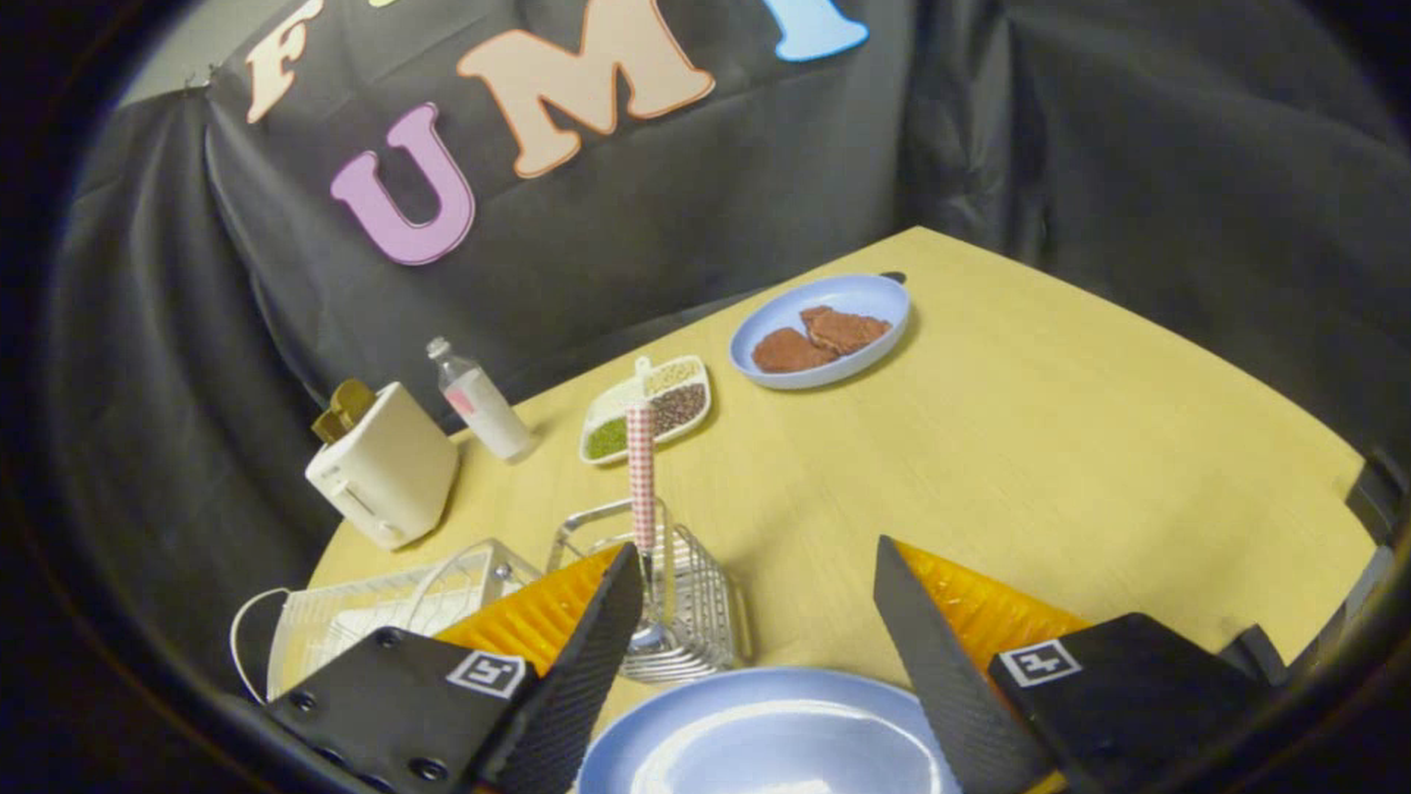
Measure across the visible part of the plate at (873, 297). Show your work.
Real size ≈ 20.2 cm
Opposite edges: (733, 362), (909, 303)
Size in pixels = √((909 − 733)² + (362 − 303)²) = 186 px
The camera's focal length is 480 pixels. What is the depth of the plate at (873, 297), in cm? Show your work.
Depth = focal length × real size / size in pixels = 480 × 20.2 / 186 = 52.1 cm
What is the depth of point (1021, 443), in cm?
30.3
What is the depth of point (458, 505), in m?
0.516
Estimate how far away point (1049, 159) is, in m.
0.705
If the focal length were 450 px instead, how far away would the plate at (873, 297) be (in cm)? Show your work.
Depth = focal length × real size / size in pixels = 450 × 20.2 / 186 = 48.9 cm
